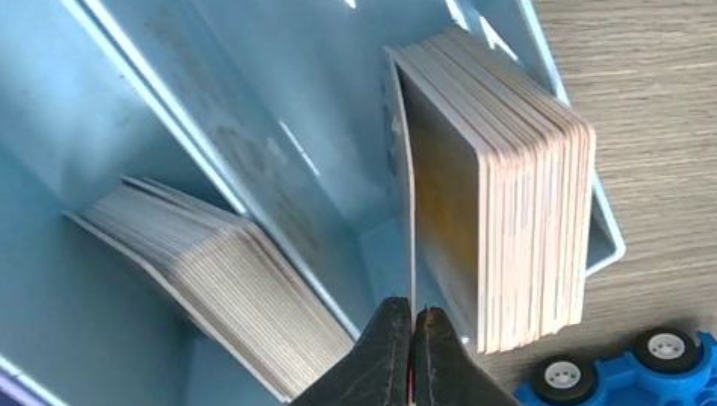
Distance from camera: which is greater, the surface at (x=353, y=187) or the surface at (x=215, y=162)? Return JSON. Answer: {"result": "surface at (x=353, y=187)"}
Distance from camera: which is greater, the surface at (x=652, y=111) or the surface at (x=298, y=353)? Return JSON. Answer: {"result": "surface at (x=652, y=111)"}
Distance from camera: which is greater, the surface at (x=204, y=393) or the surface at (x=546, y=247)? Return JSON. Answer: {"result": "surface at (x=204, y=393)"}
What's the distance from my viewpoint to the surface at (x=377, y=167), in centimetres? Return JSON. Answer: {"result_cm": 22.6}
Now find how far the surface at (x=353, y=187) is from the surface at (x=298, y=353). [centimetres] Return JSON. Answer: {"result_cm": 7.1}
